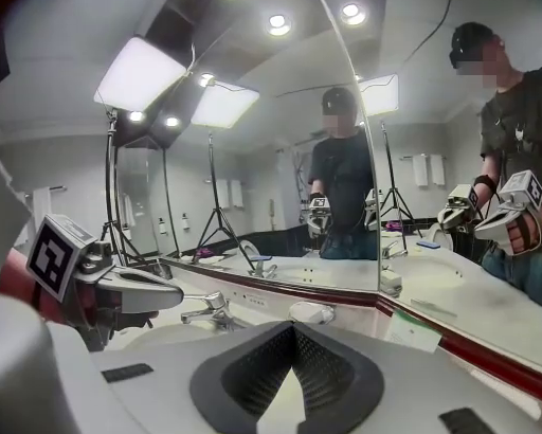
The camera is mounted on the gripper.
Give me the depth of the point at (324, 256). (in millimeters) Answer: 942 millimeters
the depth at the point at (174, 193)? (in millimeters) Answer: 1614 millimeters
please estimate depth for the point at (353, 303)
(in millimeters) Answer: 282 millimeters
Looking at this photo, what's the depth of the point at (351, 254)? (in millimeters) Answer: 827 millimeters
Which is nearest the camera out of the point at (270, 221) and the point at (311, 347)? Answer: the point at (311, 347)
